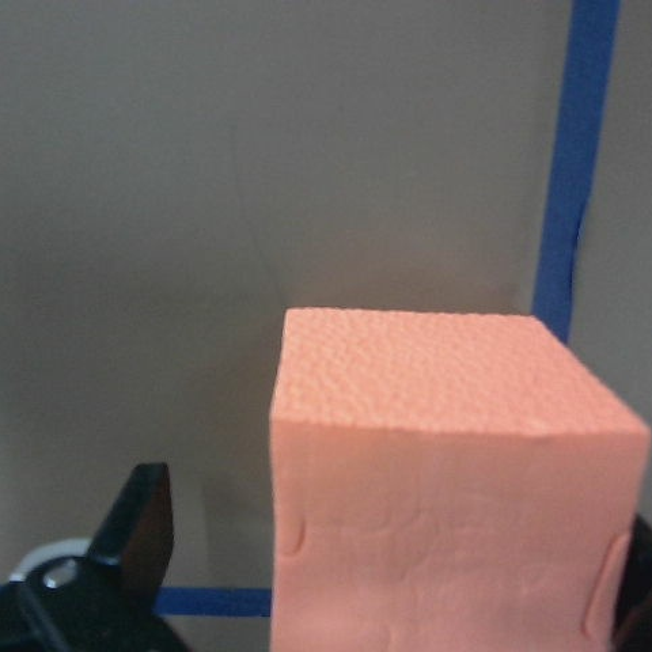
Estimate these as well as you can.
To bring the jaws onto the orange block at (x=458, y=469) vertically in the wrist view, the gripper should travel 0.03 m up.
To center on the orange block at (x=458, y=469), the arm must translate right.
